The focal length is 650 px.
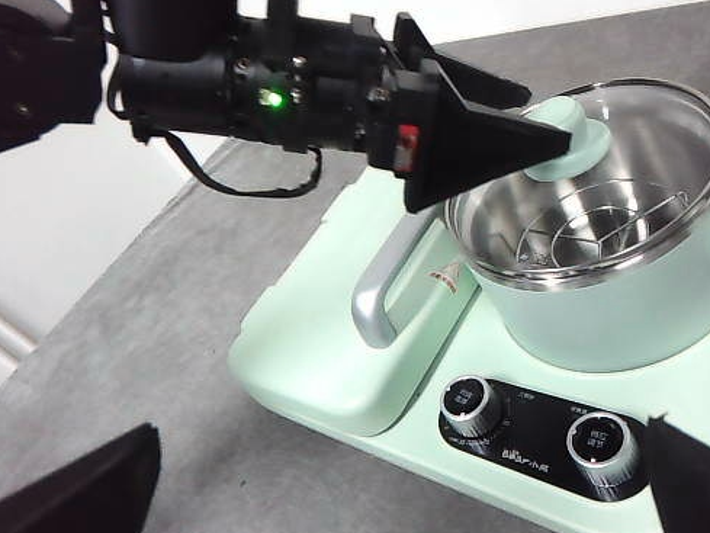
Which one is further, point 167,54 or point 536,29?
point 536,29

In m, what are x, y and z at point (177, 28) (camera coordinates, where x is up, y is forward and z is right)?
(0.100, 0.286, -0.074)

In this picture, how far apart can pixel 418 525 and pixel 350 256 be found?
0.679 feet

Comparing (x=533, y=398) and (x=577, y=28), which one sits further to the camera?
(x=577, y=28)

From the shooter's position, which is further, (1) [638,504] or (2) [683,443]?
(1) [638,504]

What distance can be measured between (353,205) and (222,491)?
0.863ft

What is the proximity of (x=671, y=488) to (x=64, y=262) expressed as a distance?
5.417ft

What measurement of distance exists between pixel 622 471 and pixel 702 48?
1.521ft

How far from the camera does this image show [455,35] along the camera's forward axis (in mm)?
887

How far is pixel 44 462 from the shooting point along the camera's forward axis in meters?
0.711

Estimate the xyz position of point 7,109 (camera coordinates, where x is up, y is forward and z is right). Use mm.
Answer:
(68, 301, -151)

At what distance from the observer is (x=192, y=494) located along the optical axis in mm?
563

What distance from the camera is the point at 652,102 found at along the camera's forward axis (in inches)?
14.55

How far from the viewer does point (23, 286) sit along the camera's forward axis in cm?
156.2

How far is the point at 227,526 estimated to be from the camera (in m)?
0.519

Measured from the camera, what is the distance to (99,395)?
0.742 m

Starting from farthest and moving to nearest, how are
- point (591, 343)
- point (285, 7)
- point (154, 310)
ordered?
point (154, 310) → point (591, 343) → point (285, 7)

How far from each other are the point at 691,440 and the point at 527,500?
0.263 meters

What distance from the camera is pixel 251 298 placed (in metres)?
0.717

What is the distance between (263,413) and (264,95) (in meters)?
0.354

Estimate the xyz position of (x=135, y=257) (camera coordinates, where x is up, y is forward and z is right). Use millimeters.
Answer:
(12, 935, -303)

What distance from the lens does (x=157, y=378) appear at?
708 mm

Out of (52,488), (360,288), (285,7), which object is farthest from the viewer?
(360,288)
